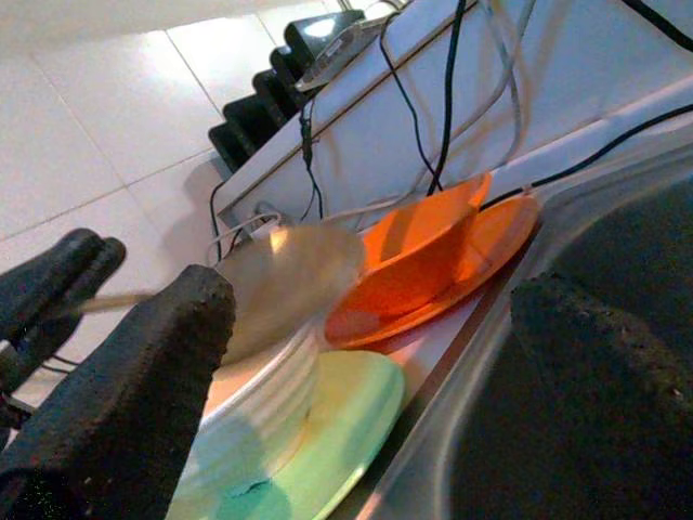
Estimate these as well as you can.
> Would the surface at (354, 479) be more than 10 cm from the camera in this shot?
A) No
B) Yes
B) Yes
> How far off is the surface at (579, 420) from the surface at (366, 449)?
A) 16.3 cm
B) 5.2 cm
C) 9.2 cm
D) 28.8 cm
A) 16.3 cm
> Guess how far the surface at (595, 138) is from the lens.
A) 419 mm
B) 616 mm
A) 419 mm
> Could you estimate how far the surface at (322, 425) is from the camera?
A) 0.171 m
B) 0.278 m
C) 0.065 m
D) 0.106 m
B) 0.278 m
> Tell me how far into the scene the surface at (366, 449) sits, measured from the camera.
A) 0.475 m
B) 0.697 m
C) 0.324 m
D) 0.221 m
D) 0.221 m
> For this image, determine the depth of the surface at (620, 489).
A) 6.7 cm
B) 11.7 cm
A) 6.7 cm
